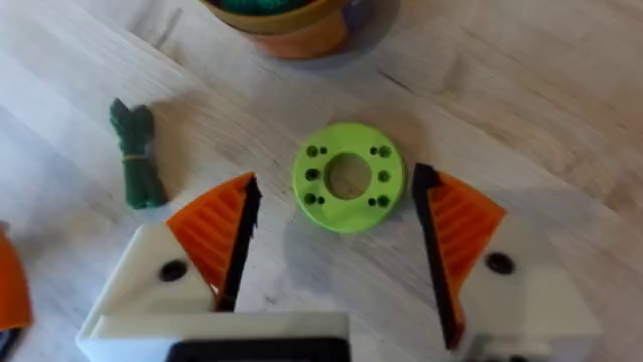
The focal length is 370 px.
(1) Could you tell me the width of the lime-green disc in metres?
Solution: roughly 0.090 m
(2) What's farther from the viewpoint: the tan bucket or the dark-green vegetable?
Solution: the dark-green vegetable
